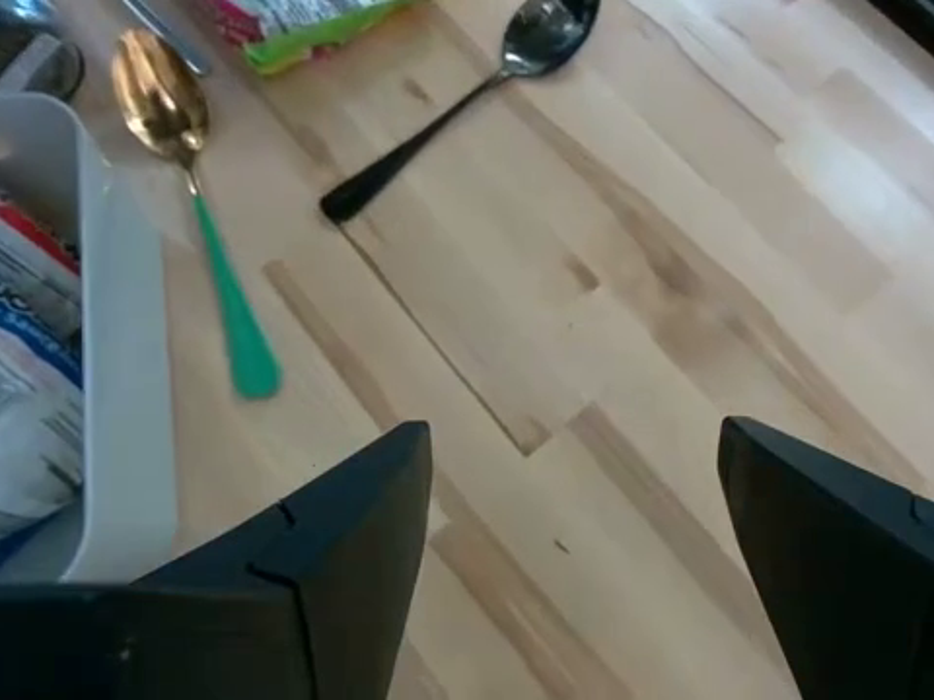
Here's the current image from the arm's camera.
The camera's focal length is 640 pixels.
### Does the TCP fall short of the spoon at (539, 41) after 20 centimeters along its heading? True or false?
true

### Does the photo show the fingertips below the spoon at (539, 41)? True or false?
true

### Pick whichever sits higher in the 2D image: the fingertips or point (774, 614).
the fingertips

